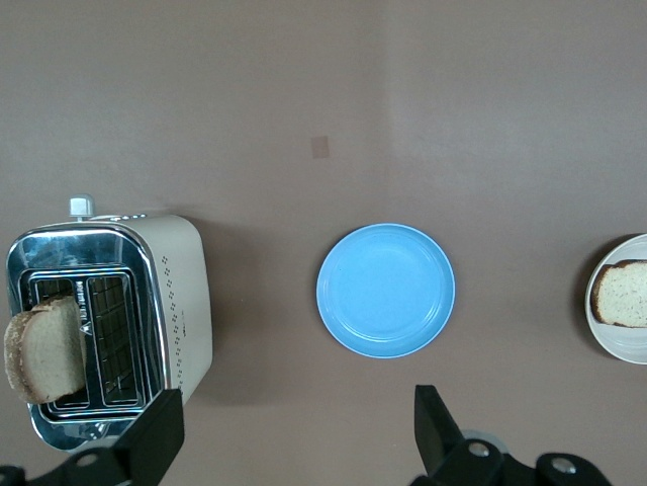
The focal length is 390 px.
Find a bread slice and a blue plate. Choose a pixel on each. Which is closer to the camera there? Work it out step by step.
Bread slice: at (43, 354), depth ~ 37.9 cm
Blue plate: at (385, 284), depth ~ 57.5 cm
Depths: 37.9 < 57.5
Closer: bread slice
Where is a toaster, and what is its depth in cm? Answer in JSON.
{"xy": [133, 270], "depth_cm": 39.2}
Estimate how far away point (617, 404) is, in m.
0.610
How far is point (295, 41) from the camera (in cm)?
53.3
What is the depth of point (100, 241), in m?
0.386
